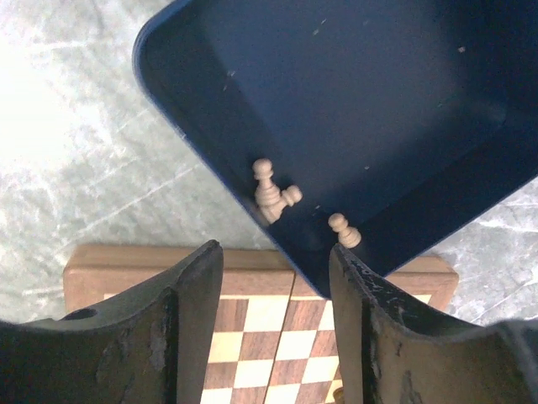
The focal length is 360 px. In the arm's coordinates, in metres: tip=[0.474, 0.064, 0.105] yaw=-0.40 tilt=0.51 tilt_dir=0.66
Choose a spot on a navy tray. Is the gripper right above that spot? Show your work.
Navy tray: pixel (398, 98)
Going straight down, the gripper lands at: (241, 169)
Offset right in the picture ≈ 0.103 m
Offset up in the picture ≈ 0.040 m
Picture right, in the arm's axes = (cos(yaw), sin(yaw)) = (cos(-0.40), sin(-0.40)) = (0.921, -0.389)
Picture up, in the arm's axes = (-sin(yaw), cos(yaw)) = (0.389, 0.921)
Move = offset right * picture right + offset up * picture up = 0.103 * (0.921, -0.389) + 0.040 * (0.389, 0.921) = (0.110, -0.003) m
New position = tip + move = (0.474, 0.064) + (0.110, -0.003) = (0.584, 0.061) m
Distance to move = sqrt(0.110^2 + (-0.003)^2) = 0.110 m
Lined up (within 0.02 m)? 0.110 >= 0.02, so no
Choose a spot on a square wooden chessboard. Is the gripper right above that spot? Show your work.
Square wooden chessboard: pixel (271, 366)
Going straight down, the gripper lands at: (241, 169)
Offset right in the picture ≈ 0.013 m
Offset up in the picture ≈ -0.161 m
Picture right, in the arm's axes = (cos(yaw), sin(yaw)) = (cos(-0.40), sin(-0.40)) = (0.921, -0.389)
Picture up, in the arm's axes = (-sin(yaw), cos(yaw)) = (0.389, 0.921)
Move = offset right * picture right + offset up * picture up = 0.013 * (0.921, -0.389) + (-0.161) * (0.389, 0.921) = (-0.051, -0.153) m
New position = tip + move = (0.474, 0.064) + (-0.051, -0.153) = (0.423, -0.089) m
Distance to move = sqrt((-0.051)^2 + (-0.153)^2) = 0.161 m
Lined up (within 0.02 m)? 0.161 >= 0.02, so no
